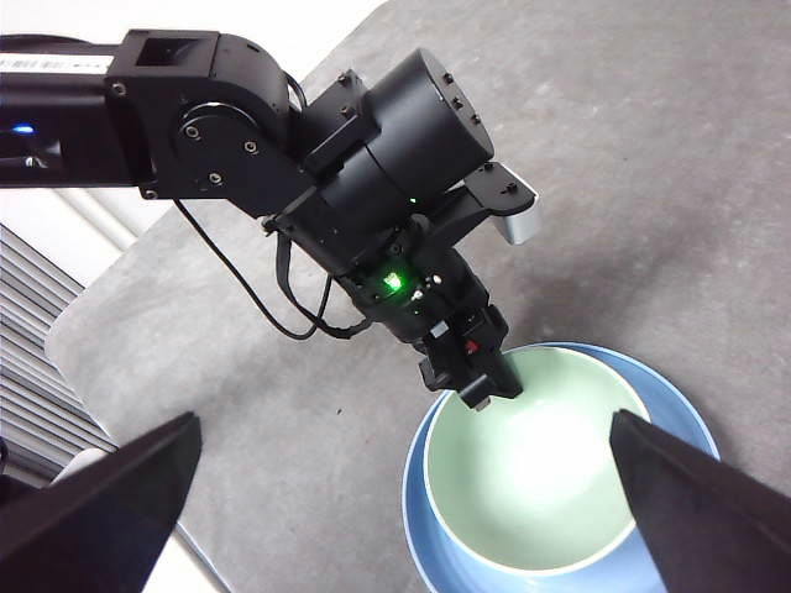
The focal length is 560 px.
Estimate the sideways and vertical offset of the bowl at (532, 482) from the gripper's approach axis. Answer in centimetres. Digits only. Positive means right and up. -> 8.4, -18.0
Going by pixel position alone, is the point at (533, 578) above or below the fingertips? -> below
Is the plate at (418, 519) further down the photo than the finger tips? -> yes
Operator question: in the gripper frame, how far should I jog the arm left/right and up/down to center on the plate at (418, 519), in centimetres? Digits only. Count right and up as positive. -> 0.8, -20.5
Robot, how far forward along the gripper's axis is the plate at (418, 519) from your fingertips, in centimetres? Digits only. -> 19.1
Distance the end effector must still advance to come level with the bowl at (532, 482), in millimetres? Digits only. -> 198
